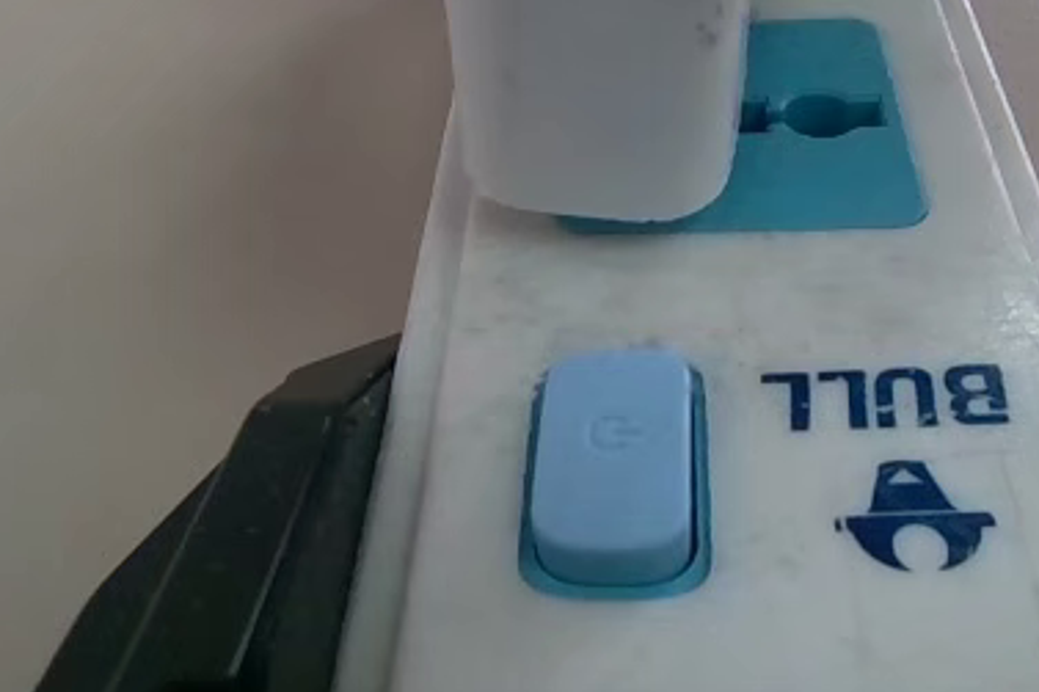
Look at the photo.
Determine whether the blue switch near (x=618, y=472) is narrower than 2.5 cm.
=> yes
Tell me the distance between the camera and the power strip near (x=850, y=450). Measure in cm. Round it. Leave out the unit.
=> 8
Which is at less depth: the blue switch near (x=618, y=472) or the blue outlet faces near (x=808, y=133)?
=> blue switch
